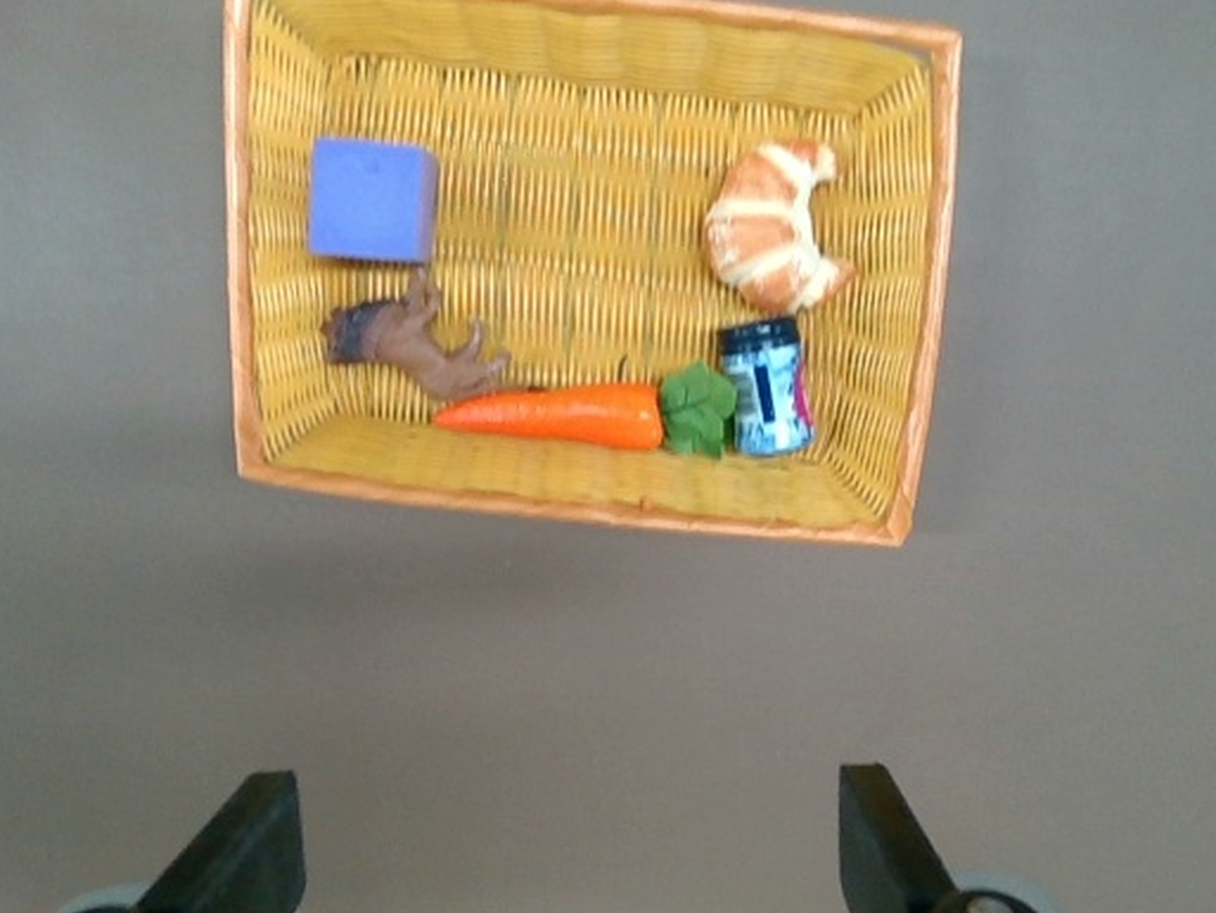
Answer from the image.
Operator: Tapping the purple block at <373, 188> on its left edge sends it which way, away from the centre or toward the centre of the image?
Robot: toward the centre
Operator: Once the image is turned upside down by a half-turn rotation, is the purple block at <373, 188> on the left or right of the orange carrot at <589, 413>?
Robot: right
Operator: If you covered the left half of this photo with your hand, would most of the brown toy at <378, 330> still be visible?
Robot: no
Operator: If the image were flipped left-to-right, on which side of the orange carrot at <589, 413> would the brown toy at <378, 330> be, right or left?
Robot: right
